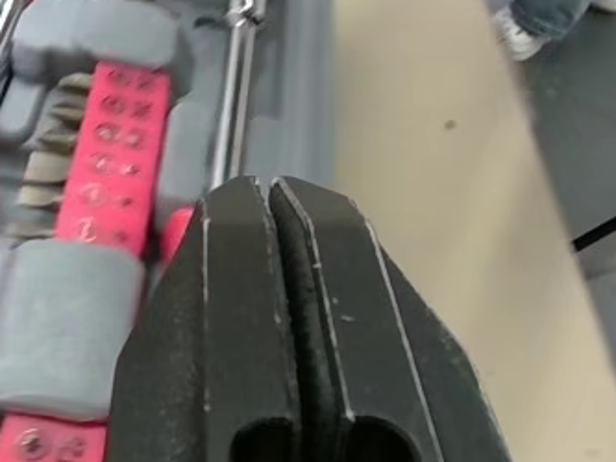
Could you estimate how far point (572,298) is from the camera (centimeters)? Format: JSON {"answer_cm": 17.5}
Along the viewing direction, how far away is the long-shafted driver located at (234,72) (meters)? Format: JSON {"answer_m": 0.153}
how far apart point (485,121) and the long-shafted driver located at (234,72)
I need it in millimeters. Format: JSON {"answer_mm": 86}
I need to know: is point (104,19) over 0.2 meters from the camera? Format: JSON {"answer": false}
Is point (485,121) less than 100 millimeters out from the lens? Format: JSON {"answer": false}
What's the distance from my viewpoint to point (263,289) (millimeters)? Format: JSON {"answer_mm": 66}
